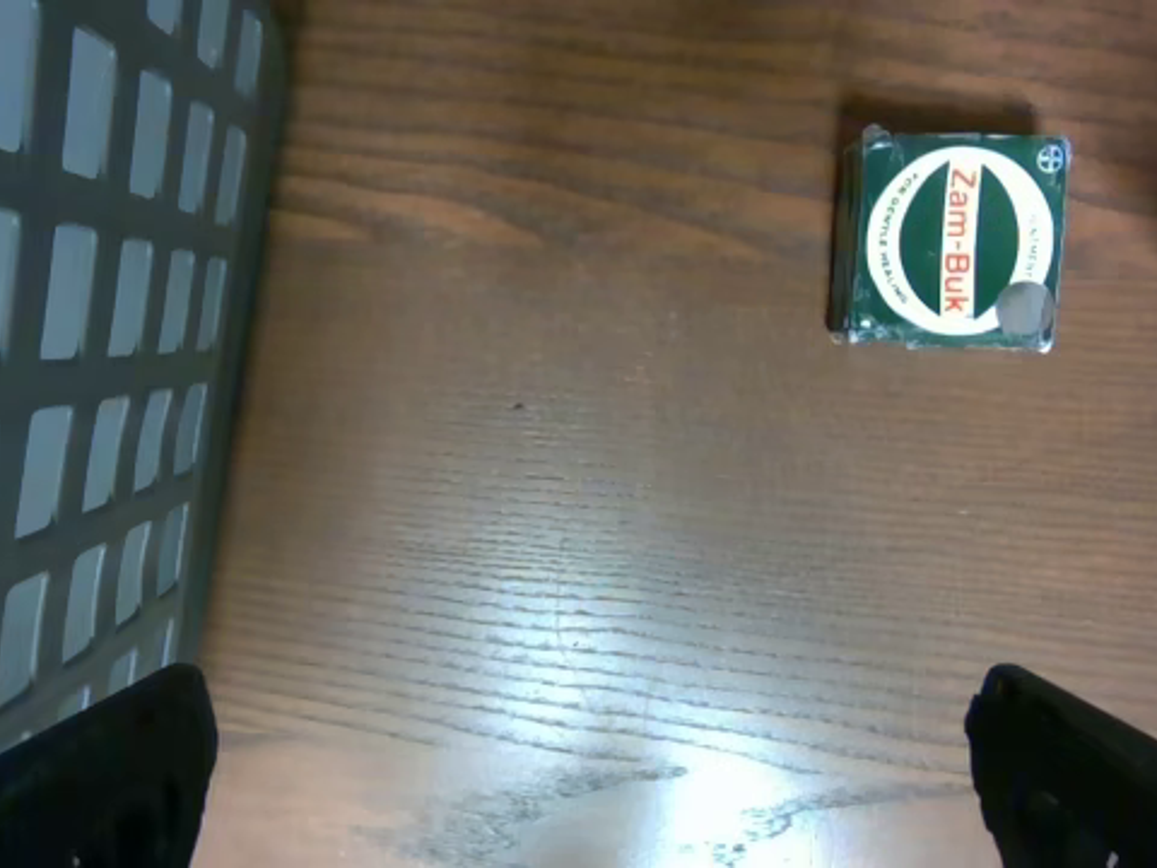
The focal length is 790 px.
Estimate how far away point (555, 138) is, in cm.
26.1
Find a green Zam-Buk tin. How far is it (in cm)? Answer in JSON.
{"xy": [950, 215], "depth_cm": 23.3}
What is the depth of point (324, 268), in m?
0.270
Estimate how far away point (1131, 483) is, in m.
0.260
